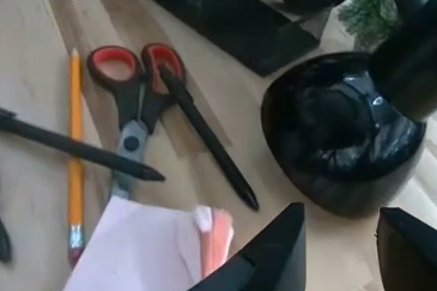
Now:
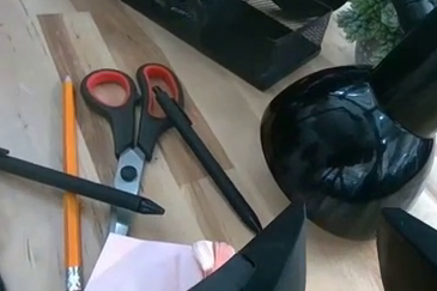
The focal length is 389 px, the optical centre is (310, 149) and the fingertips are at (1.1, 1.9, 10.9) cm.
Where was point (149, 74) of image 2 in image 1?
[153, 53]
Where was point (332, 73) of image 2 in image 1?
[331, 58]
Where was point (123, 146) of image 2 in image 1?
[127, 118]
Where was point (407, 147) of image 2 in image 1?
[399, 133]
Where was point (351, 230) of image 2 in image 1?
[342, 207]
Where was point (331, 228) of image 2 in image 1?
[322, 204]
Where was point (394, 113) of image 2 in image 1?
[389, 96]
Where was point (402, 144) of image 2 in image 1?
[395, 129]
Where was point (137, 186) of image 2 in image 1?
[139, 155]
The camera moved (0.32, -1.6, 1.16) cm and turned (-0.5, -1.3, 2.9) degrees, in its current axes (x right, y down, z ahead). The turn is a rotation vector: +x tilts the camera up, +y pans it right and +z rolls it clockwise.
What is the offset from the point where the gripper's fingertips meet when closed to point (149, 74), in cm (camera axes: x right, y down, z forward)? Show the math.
Same point in image 1: (153, 53)
Lens distortion: small
Without the rotation = (153, 53) rotated by (0.5, 1.3, -2.9) degrees = (158, 58)
Shift in y = 58 - 74 = -16 px
Pixels from centre = 58 - 149 = -91 px
Depth = (focal length × move down - pixels from centre × move ahead) / shift = (389 × (-1.6) - (-91) × 1.16) / (-16) = (-622.4 - (-105.56)) / (-16) = -516.84 / (-16) = 32.3 cm
Right of the camera = (x - centre x) × depth / focal length = (149 - 310) × 32.3 / 389 = -13.4 cm
Down from the camera = (y - centre y) × depth / focal length = (74 - 149) × 32.3 / 389 = -6.2 cm
Offset = (right, down, depth) - fingertips = (-13.4, -6.2, 32.3) - (1.1, 1.9, 10.9) = (-14.5, -8.1, 21.4) cm
Would the fingertips close on that exact spot? no
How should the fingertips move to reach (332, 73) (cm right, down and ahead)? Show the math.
Same point in image 1: (331, 58)
Lens distortion: small
Without the rotation = (331, 58) rotated by (0.5, 1.3, -2.9) degrees = (335, 53)
Shift in y = 53 - 73 = -20 px
Pixels from centre = 53 - 149 = -96 px
Depth = (focal length × move down - pixels from centre × move ahead) / shift = (389 × (-1.6) - (-96) × 1.16) / (-20) = (-622.4 - (-111.36)) / (-20) = -511.04 / (-20) = 25.6 cm
Right of the camera = (x - centre x) × depth / focal length = (332 - 310) × 25.6 / 389 = 1.4 cm
Down from the camera = (y - centre y) × depth / focal length = (73 - 149) × 25.6 / 389 = -5.0 cm
Offset = (right, down, depth) - fingertips = (1.4, -5.0, 25.6) - (1.1, 1.9, 10.9) = (0.3, -6.9, 14.7) cm
Would the fingertips close on that exact spot? no
